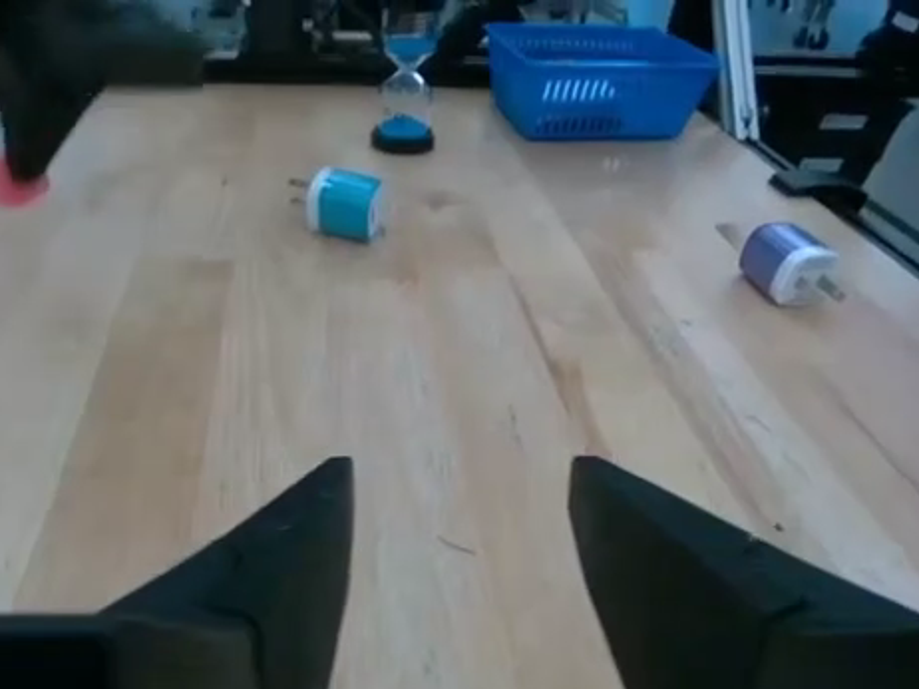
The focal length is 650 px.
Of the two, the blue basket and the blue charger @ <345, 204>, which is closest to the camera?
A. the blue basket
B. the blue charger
B
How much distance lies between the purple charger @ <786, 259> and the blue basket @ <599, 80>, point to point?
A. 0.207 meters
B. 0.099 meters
A
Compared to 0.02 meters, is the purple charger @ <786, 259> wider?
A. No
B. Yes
B
